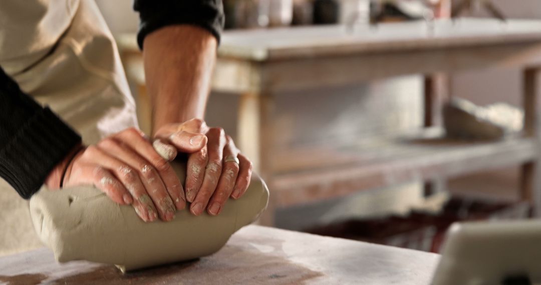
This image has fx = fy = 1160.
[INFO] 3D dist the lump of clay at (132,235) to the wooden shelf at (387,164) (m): 1.95
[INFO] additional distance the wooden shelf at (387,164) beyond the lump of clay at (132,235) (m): 1.87
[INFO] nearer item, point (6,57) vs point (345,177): point (6,57)
